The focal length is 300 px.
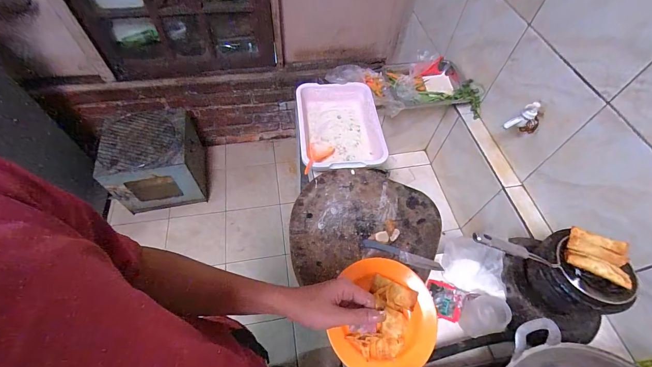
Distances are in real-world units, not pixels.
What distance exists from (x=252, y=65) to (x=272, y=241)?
0.929 m

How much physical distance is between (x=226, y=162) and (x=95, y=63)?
75.4 centimetres

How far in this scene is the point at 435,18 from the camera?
1.296 m

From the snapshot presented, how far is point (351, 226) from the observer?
2.326 ft

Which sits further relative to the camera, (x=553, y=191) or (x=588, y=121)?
(x=553, y=191)

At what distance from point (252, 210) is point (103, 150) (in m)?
0.744

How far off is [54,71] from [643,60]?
79.54 inches

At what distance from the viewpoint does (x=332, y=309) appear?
0.414 m

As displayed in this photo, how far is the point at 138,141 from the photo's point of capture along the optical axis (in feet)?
4.621

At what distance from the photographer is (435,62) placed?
107.8 centimetres

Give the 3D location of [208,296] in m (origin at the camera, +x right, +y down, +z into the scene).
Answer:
(-0.167, 0.160, 0.422)

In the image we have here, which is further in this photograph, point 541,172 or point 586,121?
point 541,172

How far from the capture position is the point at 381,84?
1.019 meters

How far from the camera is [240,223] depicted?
5.275 feet

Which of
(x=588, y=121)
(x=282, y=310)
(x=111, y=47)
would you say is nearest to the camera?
(x=282, y=310)

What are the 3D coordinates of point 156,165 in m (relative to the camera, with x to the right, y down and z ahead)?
(-0.772, -0.082, 1.346)

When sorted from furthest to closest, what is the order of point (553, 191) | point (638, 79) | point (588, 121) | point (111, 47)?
point (111, 47)
point (553, 191)
point (588, 121)
point (638, 79)

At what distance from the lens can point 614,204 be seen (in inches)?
24.92

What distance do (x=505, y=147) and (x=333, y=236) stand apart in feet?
2.028

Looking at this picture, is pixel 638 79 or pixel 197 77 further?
pixel 197 77

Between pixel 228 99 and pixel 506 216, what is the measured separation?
4.732ft

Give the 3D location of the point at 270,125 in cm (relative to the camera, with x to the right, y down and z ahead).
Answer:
(-34.2, -35.6, 181.9)

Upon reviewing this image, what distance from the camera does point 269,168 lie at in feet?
6.021
